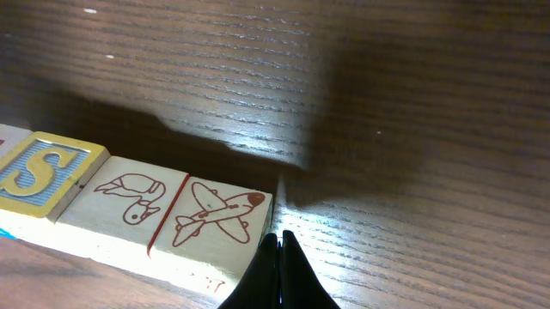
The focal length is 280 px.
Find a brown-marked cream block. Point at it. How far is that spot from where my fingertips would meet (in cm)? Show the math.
Where the fingertips would meet: at (271, 255), depth ≈ 9.5 cm
Brown-marked cream block: at (107, 223), depth ≈ 8.3 cm
Ahead = object depth - fingertip depth = 8.3 - 9.5 = -1.2 cm
Right of the fingertips ≈ -4.9 cm
Down from the fingertips ≈ -1.4 cm
Straight-line distance = √(ahead² + right² + down²) = √((-1.2)² + (-4.9)² + (-1.4)²) = 5.2 cm
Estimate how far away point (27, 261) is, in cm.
15.6
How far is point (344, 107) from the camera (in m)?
0.096
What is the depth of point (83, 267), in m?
0.147
